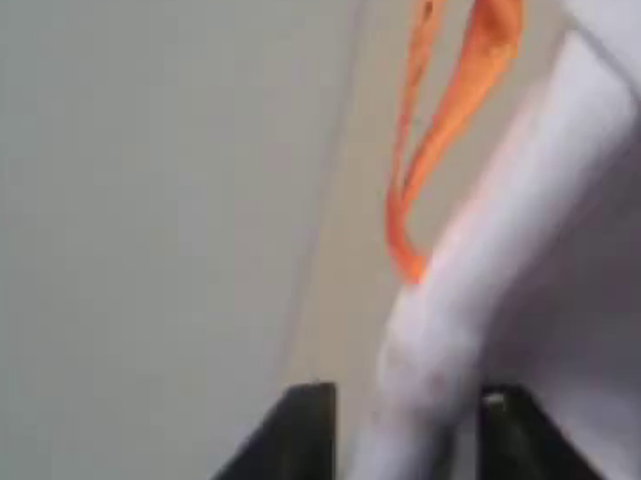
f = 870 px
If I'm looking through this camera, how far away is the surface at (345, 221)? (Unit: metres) 0.379m.
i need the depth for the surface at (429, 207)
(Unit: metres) 0.330m.
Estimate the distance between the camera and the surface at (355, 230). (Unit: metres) 0.373m.
